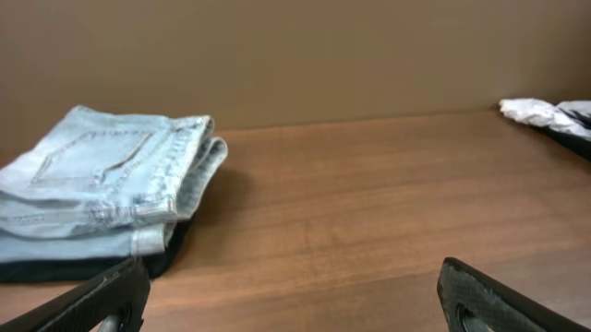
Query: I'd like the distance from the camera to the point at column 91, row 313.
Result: 7.0 cm.
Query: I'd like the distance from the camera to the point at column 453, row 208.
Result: 44.0 cm.
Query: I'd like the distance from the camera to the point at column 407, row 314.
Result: 31.1 cm.
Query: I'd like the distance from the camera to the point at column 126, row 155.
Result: 39.4 cm.
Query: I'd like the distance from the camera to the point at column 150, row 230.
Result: 32.8 cm.
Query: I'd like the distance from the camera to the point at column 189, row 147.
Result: 38.1 cm.
